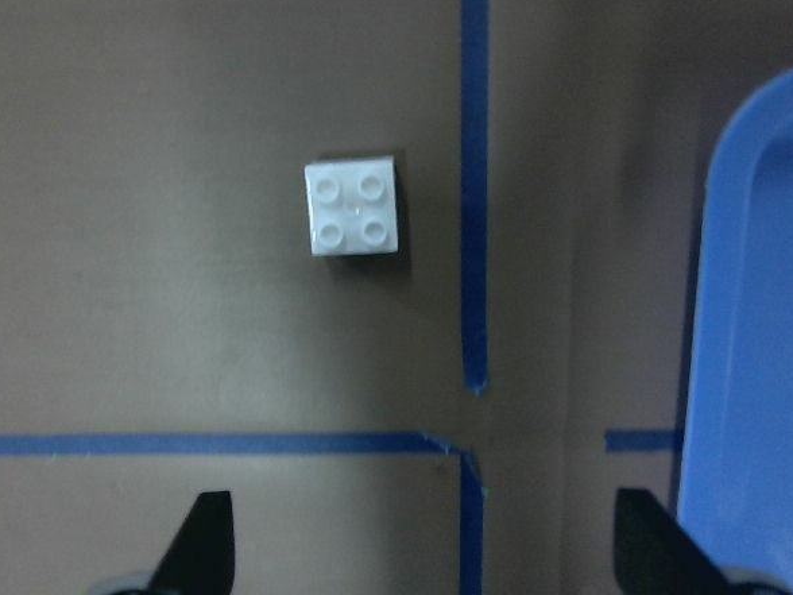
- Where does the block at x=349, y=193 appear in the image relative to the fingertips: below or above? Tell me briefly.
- The block at x=349, y=193 appears above the fingertips in the image.
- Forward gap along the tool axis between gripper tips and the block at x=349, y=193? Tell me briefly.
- Looks like 8.2 cm.
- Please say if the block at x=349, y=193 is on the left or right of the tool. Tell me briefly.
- left
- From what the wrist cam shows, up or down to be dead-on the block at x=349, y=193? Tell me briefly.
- Nudge it up.
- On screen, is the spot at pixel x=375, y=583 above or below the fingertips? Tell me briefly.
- The spot at pixel x=375, y=583 appears below the fingertips in the photo.
